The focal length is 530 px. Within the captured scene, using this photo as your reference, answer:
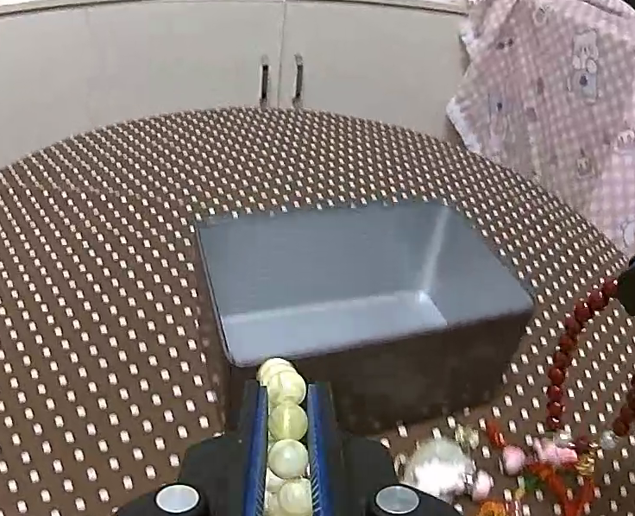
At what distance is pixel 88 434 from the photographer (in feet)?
0.72

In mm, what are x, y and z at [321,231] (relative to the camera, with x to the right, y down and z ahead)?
(2, -14, 276)

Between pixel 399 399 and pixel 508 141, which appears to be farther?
pixel 508 141

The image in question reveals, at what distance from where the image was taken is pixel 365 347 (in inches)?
7.77

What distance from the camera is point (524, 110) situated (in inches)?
39.99

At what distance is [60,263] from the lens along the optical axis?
312mm

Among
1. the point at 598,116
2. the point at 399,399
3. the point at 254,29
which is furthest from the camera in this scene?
the point at 254,29

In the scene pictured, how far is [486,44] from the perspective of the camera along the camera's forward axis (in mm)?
1034

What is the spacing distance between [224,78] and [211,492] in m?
1.00

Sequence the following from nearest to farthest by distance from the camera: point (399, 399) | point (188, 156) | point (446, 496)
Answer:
point (446, 496)
point (399, 399)
point (188, 156)

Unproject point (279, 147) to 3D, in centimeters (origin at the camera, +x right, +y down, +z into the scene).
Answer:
(-3.3, -9.9, 47.4)

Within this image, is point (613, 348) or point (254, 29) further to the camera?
point (254, 29)

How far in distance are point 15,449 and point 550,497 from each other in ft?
0.82

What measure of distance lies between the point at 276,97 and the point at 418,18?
33.9 cm

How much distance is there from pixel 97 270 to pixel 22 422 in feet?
0.39

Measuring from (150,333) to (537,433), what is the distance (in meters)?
0.21

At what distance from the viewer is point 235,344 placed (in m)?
0.27

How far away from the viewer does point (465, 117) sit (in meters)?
1.14

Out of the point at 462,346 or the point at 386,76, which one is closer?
the point at 462,346

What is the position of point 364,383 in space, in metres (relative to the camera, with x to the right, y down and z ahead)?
(0.019, 0.051, 0.212)

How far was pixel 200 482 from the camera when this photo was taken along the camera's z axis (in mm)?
85

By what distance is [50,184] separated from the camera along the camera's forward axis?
15.25 inches

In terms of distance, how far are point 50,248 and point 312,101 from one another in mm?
824
